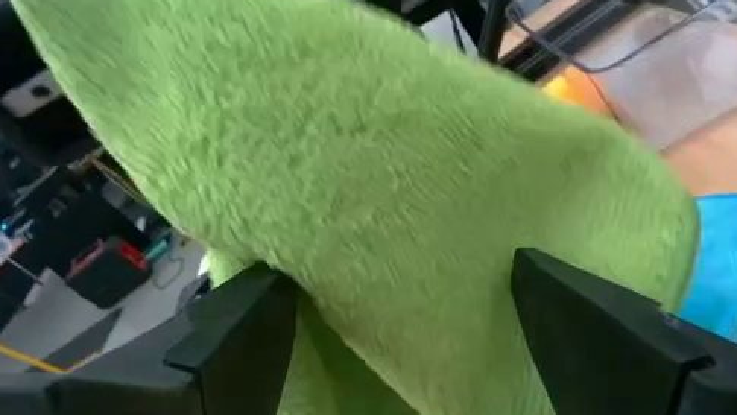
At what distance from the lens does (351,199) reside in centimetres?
9.6

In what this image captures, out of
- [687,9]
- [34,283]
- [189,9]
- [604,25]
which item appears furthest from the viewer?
[34,283]

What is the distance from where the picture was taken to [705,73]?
0.353 metres

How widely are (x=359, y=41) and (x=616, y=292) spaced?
6.5 cm

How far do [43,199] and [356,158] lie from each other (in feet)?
14.613

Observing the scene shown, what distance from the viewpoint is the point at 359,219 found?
0.097m

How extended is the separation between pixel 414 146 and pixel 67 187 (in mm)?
4455

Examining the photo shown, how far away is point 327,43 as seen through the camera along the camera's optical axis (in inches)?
3.75

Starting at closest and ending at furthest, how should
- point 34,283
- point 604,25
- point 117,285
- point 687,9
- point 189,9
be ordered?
point 189,9
point 687,9
point 604,25
point 117,285
point 34,283

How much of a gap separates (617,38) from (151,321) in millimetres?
3246

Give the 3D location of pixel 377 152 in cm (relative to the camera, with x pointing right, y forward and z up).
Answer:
(0.2, 9.7, 1.1)

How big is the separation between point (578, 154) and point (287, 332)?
0.244ft

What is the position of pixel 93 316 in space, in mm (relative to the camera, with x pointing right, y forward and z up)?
(-2181, 3910, -866)

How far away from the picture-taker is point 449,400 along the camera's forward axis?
105mm

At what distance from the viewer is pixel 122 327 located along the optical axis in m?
3.404

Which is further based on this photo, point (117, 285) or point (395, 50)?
point (117, 285)

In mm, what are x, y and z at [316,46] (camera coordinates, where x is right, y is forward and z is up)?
(-10, 95, 31)

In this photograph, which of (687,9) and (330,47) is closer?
(330,47)

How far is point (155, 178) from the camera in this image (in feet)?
0.307

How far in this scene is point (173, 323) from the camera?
71 mm

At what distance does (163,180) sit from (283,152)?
0.077 ft

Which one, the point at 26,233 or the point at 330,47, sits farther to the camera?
the point at 26,233

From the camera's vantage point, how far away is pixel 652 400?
6.5 centimetres
